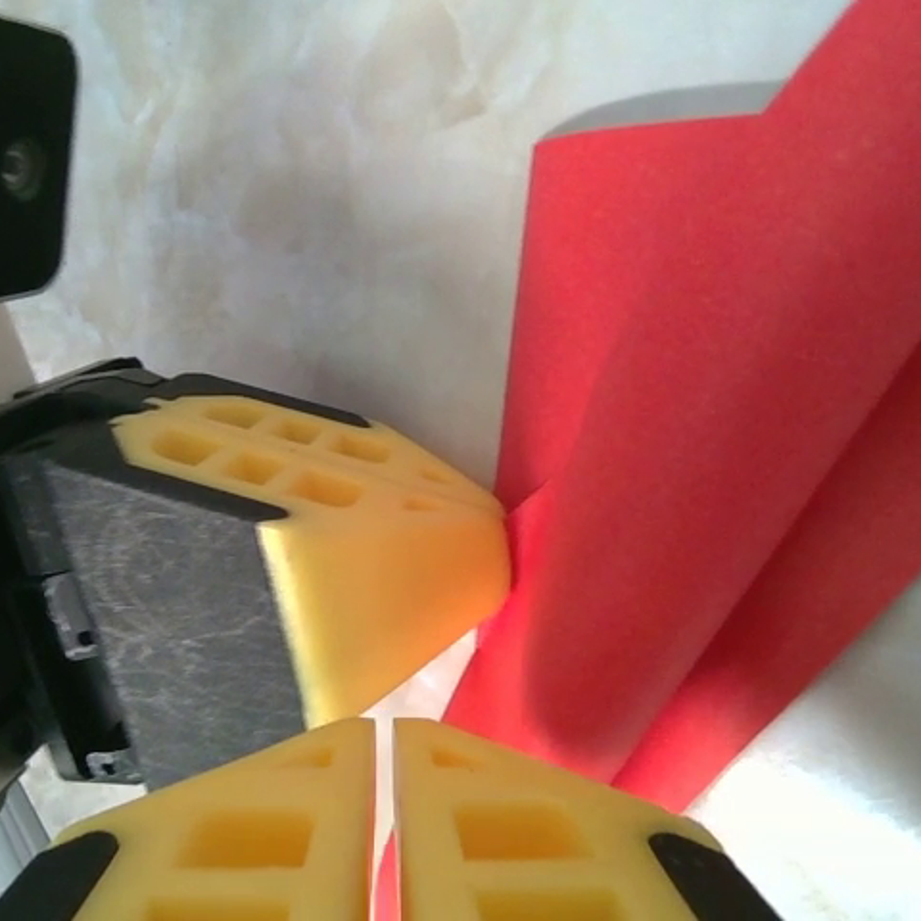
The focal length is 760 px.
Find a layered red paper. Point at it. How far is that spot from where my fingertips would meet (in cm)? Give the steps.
Where the fingertips would meet: pixel (387, 753), depth ≈ 9.3 cm
Layered red paper: pixel (751, 436), depth ≈ 8.9 cm
Ahead = object depth − fingertip depth = 8.9 − 9.3 = -0.4 cm
Right of the fingertips ≈ 4.3 cm
Down from the fingertips ≈ -3.9 cm
Total distance = √(ahead² + right² + down²) = √((-0.4)² + 4.3² + (-3.9)²) = 5.8 cm
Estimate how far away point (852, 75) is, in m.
0.08
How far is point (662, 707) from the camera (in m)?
0.11
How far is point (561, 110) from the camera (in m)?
0.11
